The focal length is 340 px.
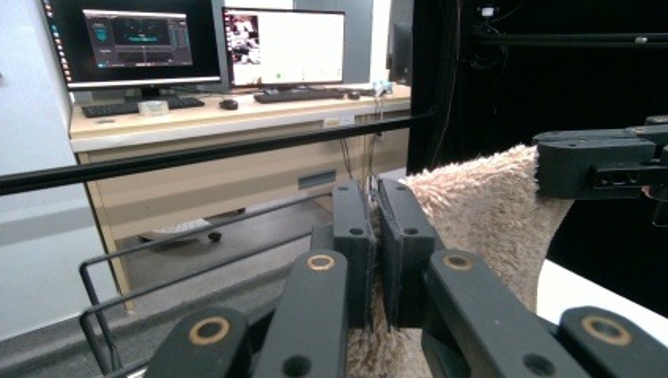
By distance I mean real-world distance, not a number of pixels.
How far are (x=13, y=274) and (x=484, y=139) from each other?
6.208 feet

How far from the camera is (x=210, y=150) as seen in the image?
1000mm

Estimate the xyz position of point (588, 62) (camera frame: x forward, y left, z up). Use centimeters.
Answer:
(119.4, -89.4, 44.8)

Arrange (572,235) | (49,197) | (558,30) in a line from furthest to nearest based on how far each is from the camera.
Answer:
1. (572,235)
2. (558,30)
3. (49,197)

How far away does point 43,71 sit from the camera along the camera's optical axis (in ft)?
3.195

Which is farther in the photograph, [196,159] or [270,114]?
[270,114]

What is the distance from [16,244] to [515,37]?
1.871 meters

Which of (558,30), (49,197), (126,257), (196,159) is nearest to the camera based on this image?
(196,159)

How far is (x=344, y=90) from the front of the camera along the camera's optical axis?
182.0 cm

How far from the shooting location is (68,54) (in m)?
1.302

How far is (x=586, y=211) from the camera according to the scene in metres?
1.291

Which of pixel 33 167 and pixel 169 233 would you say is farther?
pixel 169 233

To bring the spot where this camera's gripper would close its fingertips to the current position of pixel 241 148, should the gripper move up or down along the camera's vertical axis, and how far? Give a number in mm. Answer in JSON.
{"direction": "up", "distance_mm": 132}

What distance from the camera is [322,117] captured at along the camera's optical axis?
5.053ft

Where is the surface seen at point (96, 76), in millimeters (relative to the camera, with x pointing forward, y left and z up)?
(1370, 960, 456)

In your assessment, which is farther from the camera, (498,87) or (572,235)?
(498,87)

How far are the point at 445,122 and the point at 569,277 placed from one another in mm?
994

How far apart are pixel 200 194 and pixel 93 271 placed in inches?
18.05

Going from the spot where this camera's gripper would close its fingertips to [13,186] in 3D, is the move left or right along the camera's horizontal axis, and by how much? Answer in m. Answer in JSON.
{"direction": "left", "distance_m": 0.751}

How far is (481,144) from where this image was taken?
1632 mm

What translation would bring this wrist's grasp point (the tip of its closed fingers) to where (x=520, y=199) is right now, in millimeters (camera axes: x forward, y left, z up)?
(41, -75, 3)

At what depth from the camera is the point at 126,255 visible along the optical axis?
5.586 ft

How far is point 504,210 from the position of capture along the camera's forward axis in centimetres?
15.5

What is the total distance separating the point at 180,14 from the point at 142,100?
1.333 ft

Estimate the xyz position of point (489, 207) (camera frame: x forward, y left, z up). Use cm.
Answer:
(15.2, -6.9, -0.8)

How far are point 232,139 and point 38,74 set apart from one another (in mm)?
598

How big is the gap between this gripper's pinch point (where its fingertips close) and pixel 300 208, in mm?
2112
